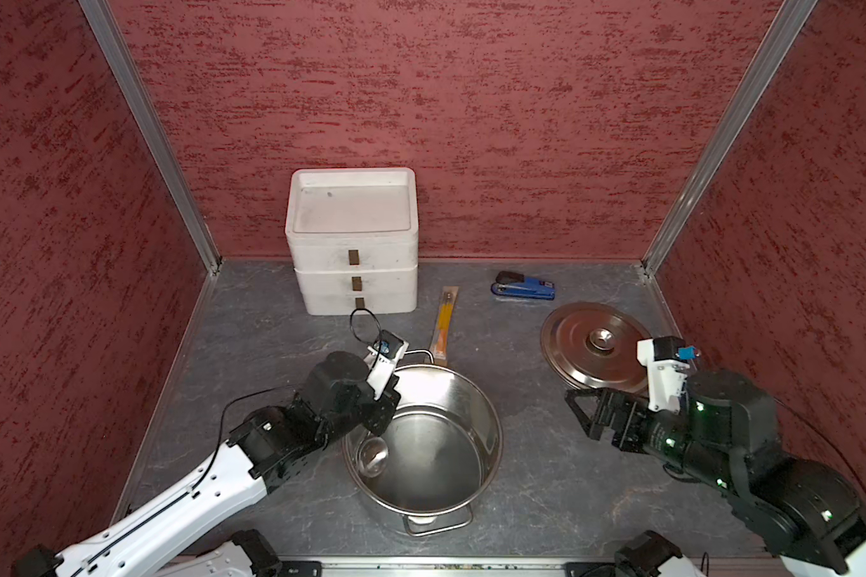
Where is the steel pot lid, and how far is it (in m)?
(595, 344), 1.039 m
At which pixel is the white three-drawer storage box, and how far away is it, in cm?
(352, 234), 93.1 cm
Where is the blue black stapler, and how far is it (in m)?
(513, 285), 1.163 m
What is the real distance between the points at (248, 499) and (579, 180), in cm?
95.4
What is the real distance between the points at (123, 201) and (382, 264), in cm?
52.0
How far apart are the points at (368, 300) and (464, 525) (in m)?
0.563
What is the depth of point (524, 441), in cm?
92.0
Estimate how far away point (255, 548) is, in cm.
66.8
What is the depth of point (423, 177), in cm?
105.3
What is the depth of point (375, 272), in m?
0.999
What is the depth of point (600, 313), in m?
1.141
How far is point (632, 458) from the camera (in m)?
0.899
